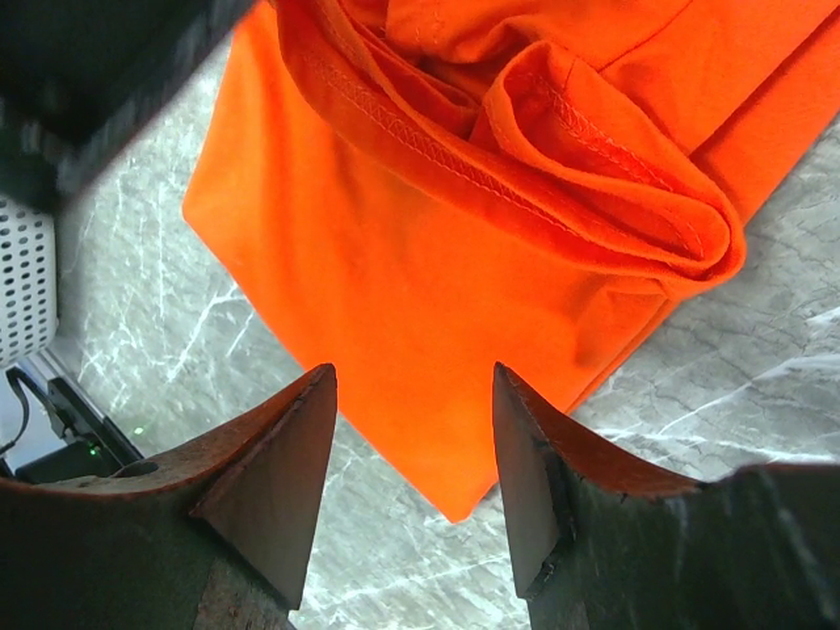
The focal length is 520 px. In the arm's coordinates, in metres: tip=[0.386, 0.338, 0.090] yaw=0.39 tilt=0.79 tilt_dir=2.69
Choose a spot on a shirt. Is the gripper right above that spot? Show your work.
Shirt: at (453, 504)
Where the gripper would land: (498, 324)
Gap right in the image ≈ -0.018 m
Gap up in the image ≈ -0.089 m
Image right, in the arm's axes = (cos(yaw), sin(yaw)) = (cos(0.39), sin(0.39)) = (0.925, 0.380)
Image up, in the arm's axes = (-sin(yaw), cos(yaw)) = (-0.380, 0.925)
Move = gap right × image right + gap up × image up = -0.018 × (0.925, 0.380) + (-0.089) × (-0.380, 0.925) = (0.017, -0.089) m
Goal = tip + move = (0.386, 0.338) + (0.017, -0.089) = (0.403, 0.249) m
Length of the move = √(0.017² + (-0.089)²) = 0.091 m
Lined up (within 0.02 m)? 0.091 ≥ 0.02, so no
